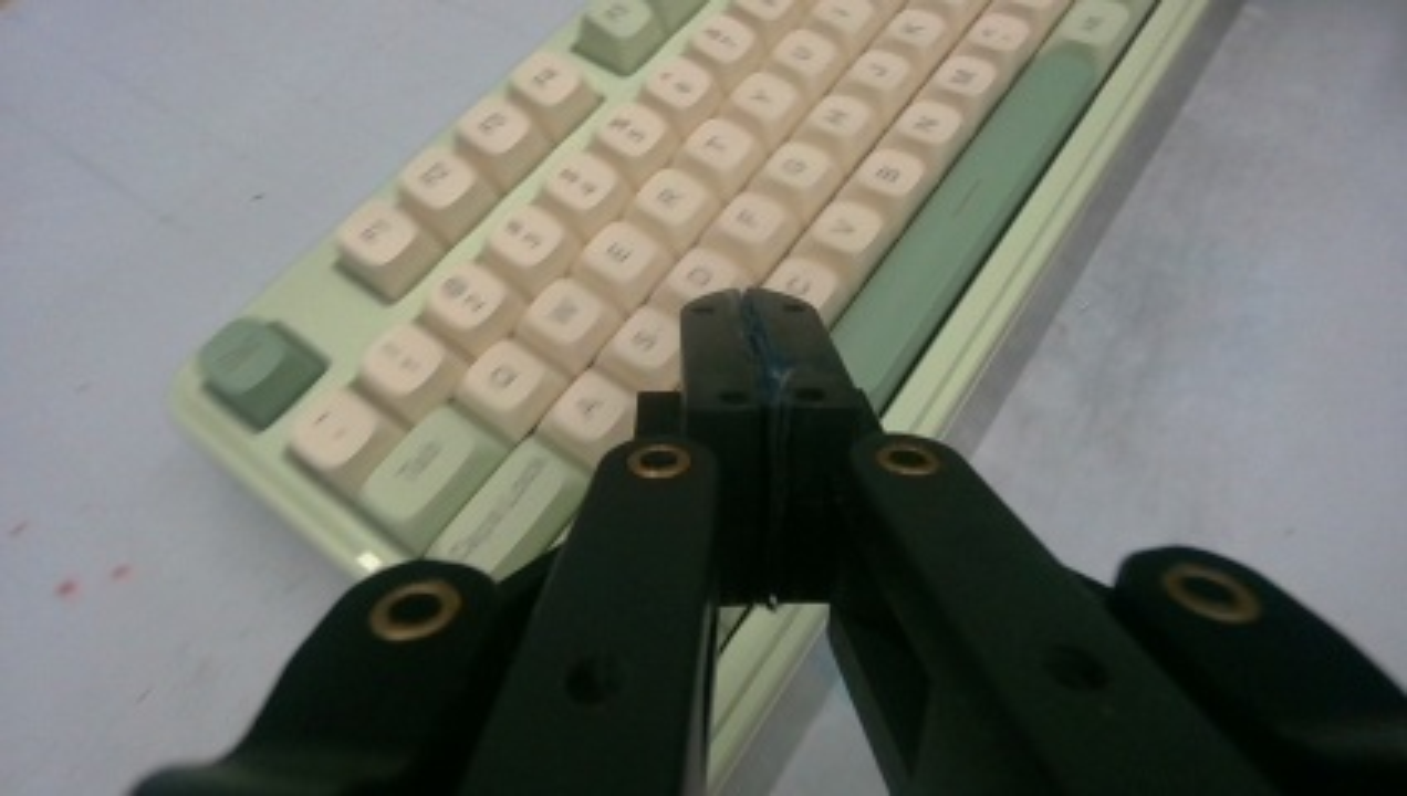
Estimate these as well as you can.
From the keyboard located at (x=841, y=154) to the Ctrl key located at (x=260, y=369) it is 0.136 m.
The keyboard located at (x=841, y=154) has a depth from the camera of 0.171 m.
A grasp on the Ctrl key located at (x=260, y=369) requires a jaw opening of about 0.020 m.
